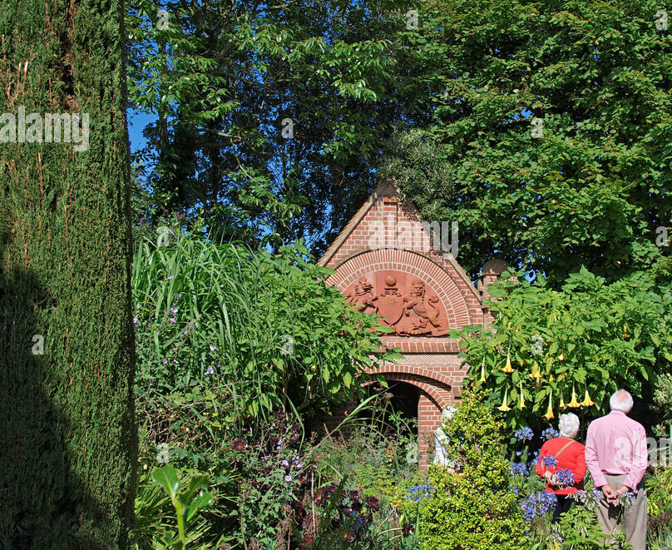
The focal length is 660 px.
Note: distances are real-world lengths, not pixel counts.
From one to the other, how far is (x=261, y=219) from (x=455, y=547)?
10.1 m

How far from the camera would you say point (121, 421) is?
373 cm

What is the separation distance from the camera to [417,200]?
11877 mm

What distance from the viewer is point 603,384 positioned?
8.11 metres

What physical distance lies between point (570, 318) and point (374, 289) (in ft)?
12.0

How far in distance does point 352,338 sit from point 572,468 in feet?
9.29

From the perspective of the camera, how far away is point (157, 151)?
13.8m

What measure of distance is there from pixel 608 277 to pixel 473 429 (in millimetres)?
8029

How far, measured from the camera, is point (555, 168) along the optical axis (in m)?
11.1

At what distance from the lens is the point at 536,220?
11727mm

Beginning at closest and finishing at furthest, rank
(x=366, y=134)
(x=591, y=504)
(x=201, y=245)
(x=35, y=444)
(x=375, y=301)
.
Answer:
(x=35, y=444)
(x=591, y=504)
(x=201, y=245)
(x=375, y=301)
(x=366, y=134)

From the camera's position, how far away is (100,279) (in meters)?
3.78

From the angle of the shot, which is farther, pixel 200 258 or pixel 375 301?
pixel 375 301

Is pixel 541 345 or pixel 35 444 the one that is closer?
pixel 35 444

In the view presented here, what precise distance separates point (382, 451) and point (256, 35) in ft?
29.0

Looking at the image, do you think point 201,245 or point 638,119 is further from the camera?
point 638,119

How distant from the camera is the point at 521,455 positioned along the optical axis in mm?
7904

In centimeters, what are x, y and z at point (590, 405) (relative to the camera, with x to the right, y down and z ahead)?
(339, 174, 840)

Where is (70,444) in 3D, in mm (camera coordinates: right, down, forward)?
(-1349, 871, 3553)

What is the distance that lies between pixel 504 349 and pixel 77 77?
643 cm

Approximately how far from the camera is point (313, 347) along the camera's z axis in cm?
705

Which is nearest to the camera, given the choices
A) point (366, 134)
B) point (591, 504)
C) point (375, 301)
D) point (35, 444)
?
point (35, 444)

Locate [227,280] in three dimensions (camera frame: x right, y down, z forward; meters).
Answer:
(-1.07, 0.06, 6.76)
